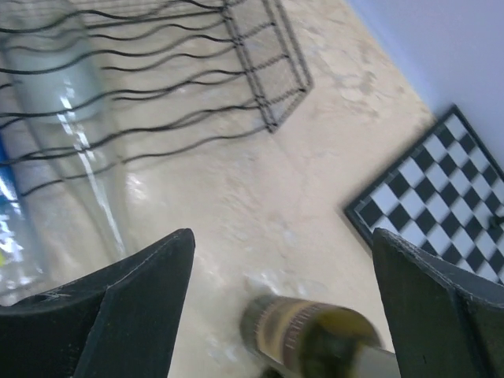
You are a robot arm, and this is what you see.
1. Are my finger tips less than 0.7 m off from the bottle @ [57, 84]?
yep
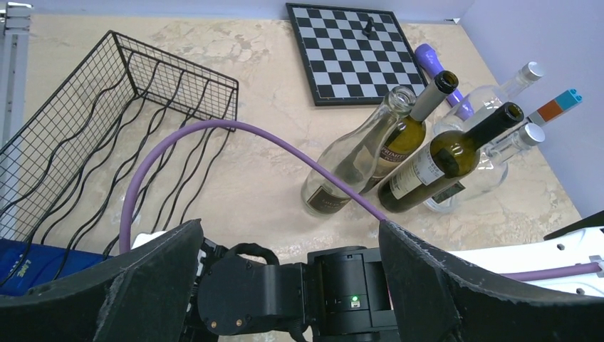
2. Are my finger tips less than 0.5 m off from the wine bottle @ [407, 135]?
yep
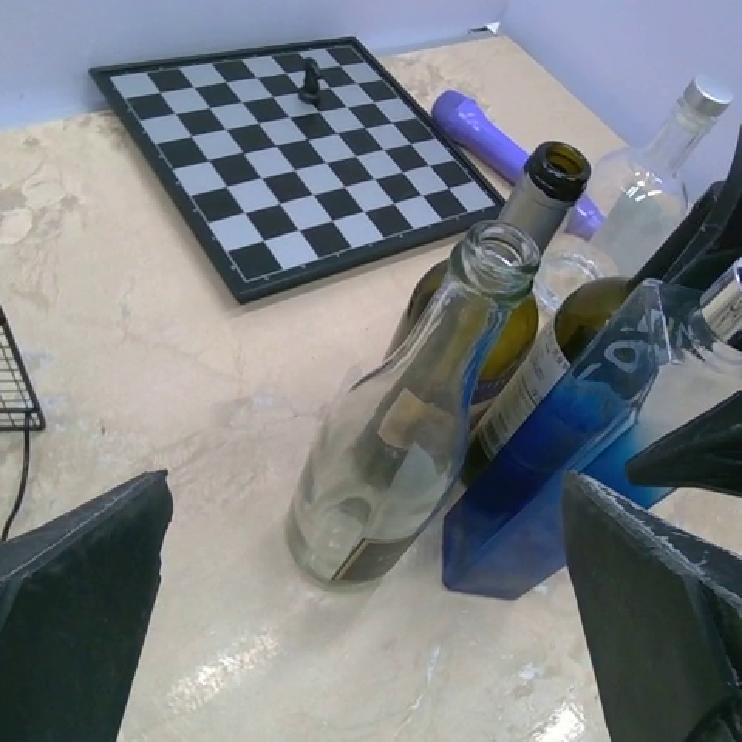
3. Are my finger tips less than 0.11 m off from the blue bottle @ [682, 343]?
nope
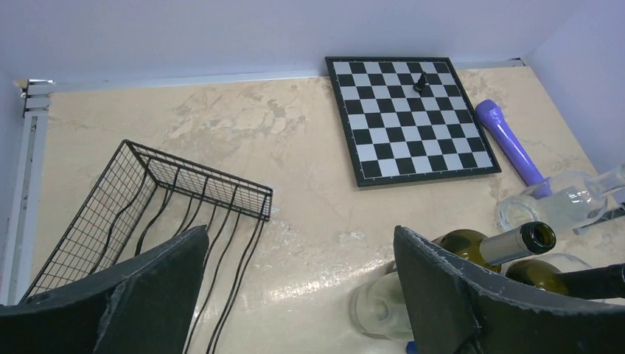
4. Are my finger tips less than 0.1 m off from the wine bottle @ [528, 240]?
nope
